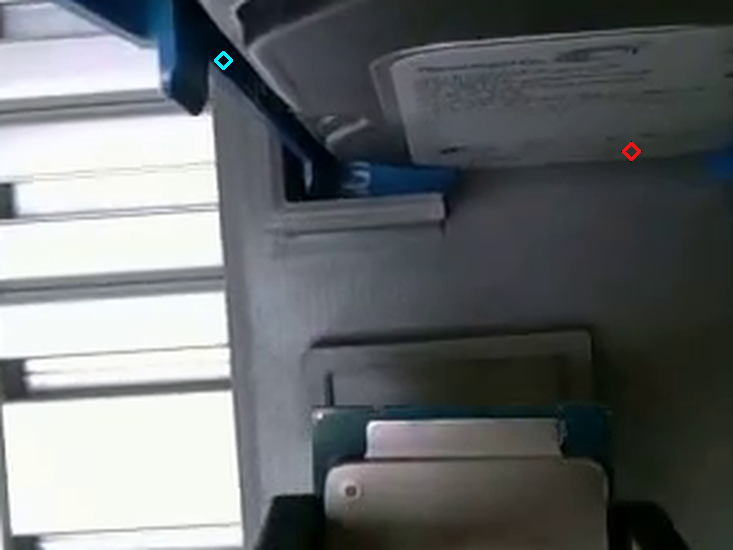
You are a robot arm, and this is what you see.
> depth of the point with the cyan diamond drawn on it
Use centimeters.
approximately 10.0 centimetres
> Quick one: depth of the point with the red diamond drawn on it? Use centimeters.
approximately 19.3 centimetres
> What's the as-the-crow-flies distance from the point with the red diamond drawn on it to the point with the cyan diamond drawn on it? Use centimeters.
approximately 11.3 centimetres
